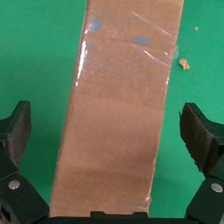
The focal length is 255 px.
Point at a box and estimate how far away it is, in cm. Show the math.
Location: (122, 100)
Edges: (70, 92), (164, 108)
Apparent span = sqrt((164 - 70)**2 + (108 - 92)**2) = 95 px
Physical span ~ 5.1 cm
Distance from the camera = focal length * physical span / apparent span = 255 * 5.1 / 95 = 13.7 cm
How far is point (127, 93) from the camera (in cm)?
13.7
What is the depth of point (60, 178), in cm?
13.6
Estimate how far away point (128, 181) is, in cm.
13.6
